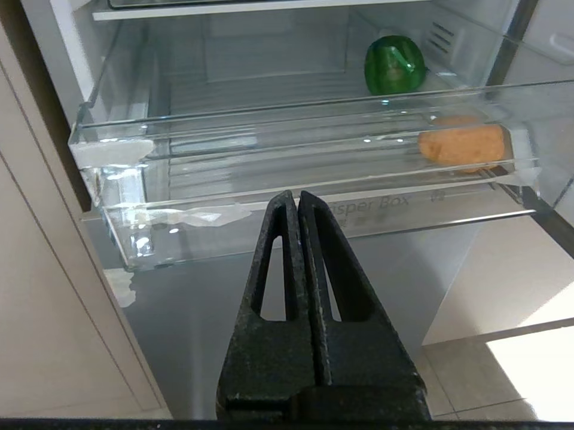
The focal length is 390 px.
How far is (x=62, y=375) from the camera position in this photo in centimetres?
85.7

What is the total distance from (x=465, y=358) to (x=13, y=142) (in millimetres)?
1204

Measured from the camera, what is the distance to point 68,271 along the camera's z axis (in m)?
0.675

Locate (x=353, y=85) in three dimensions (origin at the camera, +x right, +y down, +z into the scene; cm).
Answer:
(10.4, -20.7, 62.4)

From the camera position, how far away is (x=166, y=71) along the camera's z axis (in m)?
0.598

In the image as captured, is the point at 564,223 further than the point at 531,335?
No

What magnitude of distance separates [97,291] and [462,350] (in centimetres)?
100.8

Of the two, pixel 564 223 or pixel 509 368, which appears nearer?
pixel 564 223

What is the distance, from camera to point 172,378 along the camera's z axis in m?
0.796

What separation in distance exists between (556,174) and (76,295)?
769 millimetres

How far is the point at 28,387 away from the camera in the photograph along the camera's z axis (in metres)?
0.852

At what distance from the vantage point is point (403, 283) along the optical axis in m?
0.727

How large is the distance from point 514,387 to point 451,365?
16.3 cm

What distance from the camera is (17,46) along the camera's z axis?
438 mm

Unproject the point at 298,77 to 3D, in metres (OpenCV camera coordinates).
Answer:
(0.018, -0.227, 0.636)

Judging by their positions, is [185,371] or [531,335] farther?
[531,335]

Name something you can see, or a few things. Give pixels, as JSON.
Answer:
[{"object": "pepper", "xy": [394, 64]}, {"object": "drawer", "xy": [238, 155]}]

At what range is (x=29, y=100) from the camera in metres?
0.480
